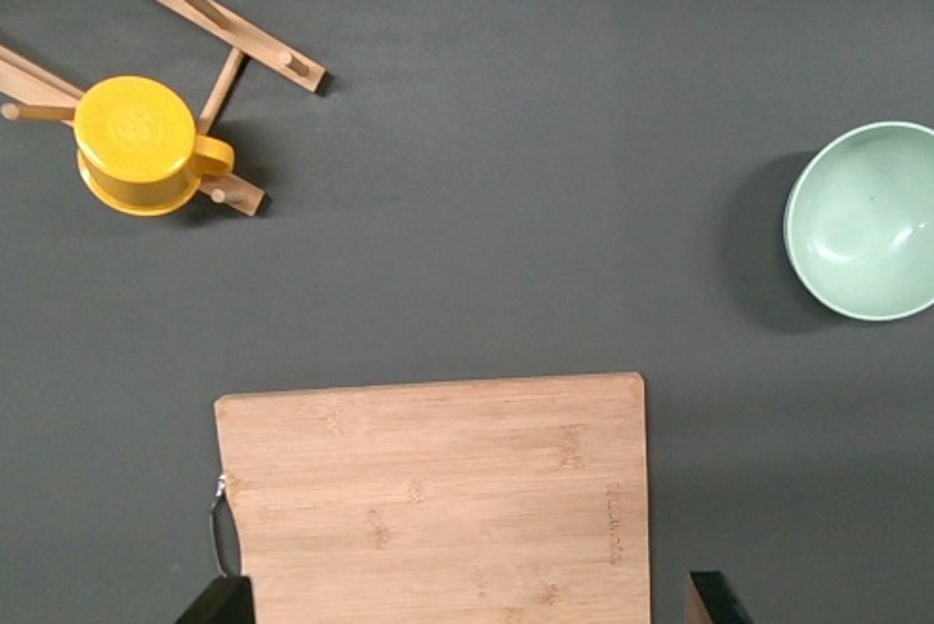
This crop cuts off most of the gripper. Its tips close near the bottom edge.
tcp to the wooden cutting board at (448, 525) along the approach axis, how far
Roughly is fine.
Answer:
41 cm
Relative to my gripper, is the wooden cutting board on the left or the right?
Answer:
Left
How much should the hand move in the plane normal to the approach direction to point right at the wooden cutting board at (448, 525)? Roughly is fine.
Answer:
Left 5 cm, down 12 cm
